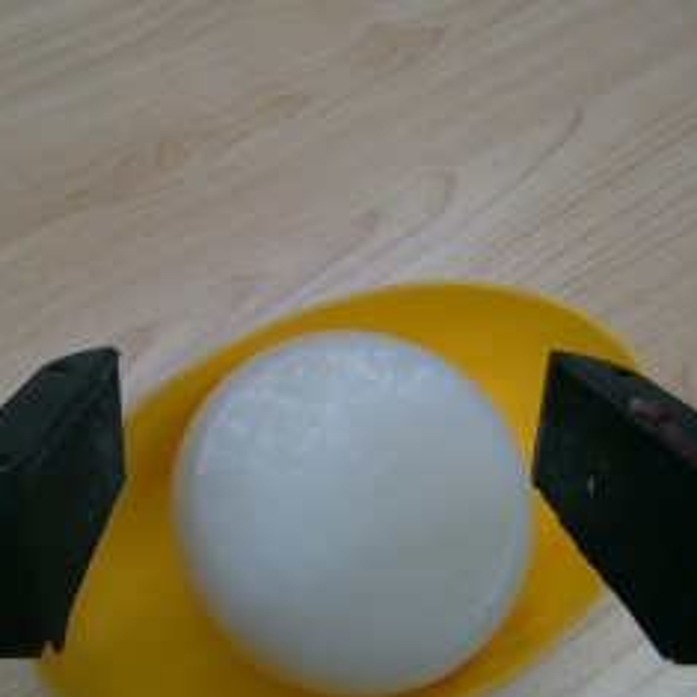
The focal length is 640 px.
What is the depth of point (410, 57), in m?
0.251
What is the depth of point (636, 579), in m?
0.078
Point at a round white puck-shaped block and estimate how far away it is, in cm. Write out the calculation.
Position in the image: (351, 481)
Edges: (173, 514), (529, 514)
Apparent span = 529 - 173 = 356 px
Physical span ≈ 6.0 cm
Distance = focal length · physical span / apparent span = 640 · 6.0 / 356 = 10.8 cm
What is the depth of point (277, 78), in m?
0.242
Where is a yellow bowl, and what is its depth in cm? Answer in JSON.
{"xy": [146, 659], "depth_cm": 11.5}
